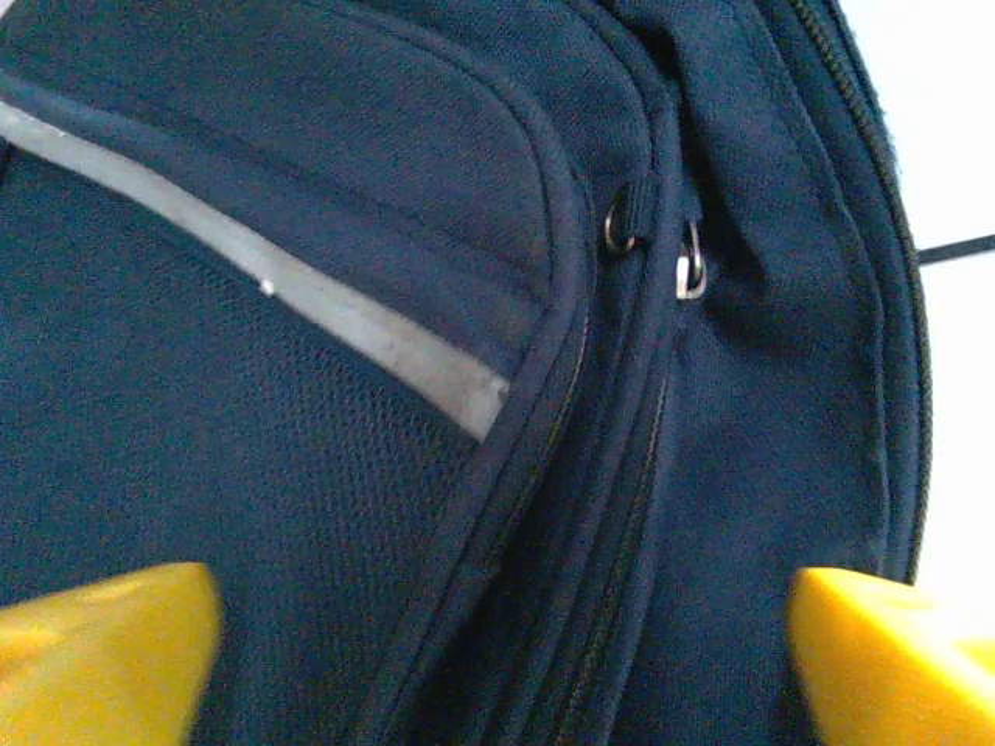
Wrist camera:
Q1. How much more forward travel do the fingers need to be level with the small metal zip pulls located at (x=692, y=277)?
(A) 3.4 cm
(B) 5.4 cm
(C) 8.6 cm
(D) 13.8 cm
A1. (A) 3.4 cm

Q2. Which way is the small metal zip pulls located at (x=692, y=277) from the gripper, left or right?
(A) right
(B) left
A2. (A) right

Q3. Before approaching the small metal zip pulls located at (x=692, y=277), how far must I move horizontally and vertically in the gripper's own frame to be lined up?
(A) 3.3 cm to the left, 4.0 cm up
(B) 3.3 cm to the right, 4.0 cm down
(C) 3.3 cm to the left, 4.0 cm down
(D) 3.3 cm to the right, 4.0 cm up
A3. (D) 3.3 cm to the right, 4.0 cm up

